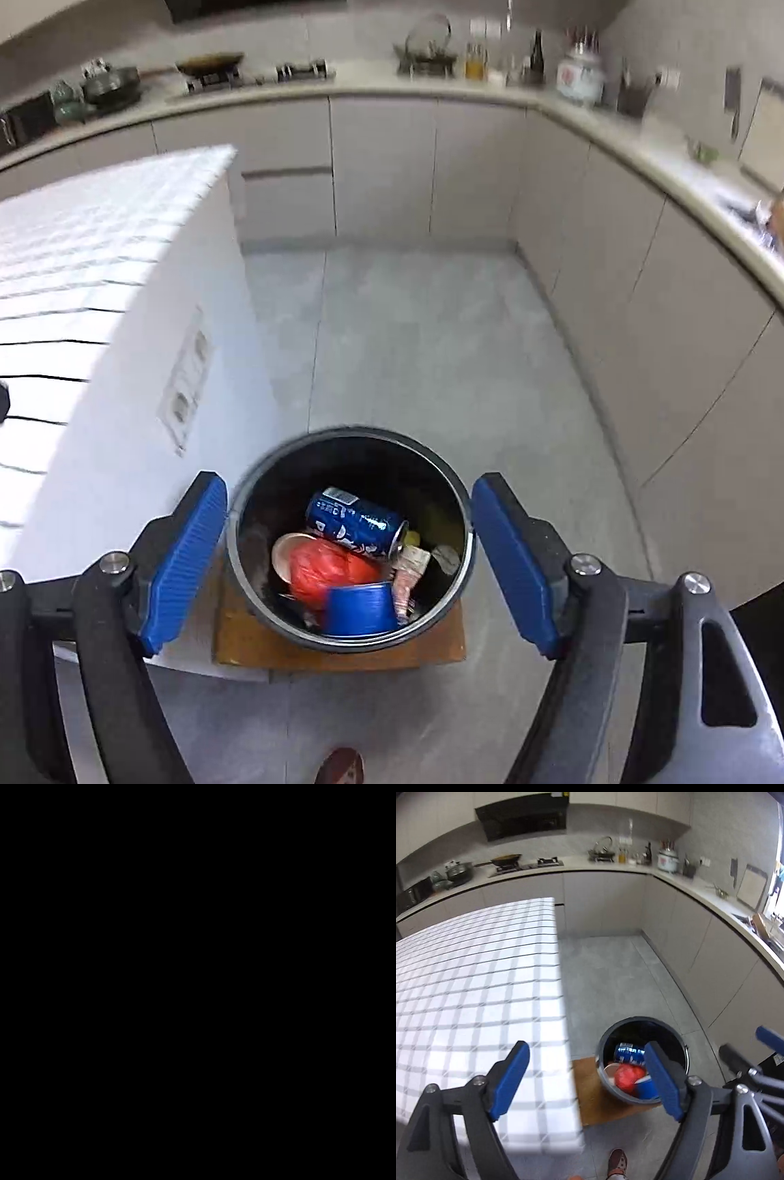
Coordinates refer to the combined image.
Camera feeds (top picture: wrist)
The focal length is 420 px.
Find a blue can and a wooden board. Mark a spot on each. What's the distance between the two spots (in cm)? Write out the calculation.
Blue can: at (354, 516), depth ≈ 46.3 cm
Wooden board: at (439, 642), depth ≈ 48.9 cm
Gap in the image plane ≈ 24.8 cm
Depth gap = 48.9 − 46.3 = 2.6 cm
Distance = √(gap in the image plane² + depth gap²) = √(24.8² + 2.6²) = 24.9 cm
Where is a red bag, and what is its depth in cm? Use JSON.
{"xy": [327, 571], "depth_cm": 42.3}
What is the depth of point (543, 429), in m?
1.227
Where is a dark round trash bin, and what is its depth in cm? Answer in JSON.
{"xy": [351, 434], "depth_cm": 44.1}
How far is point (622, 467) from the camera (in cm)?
105.5
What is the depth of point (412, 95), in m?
1.389
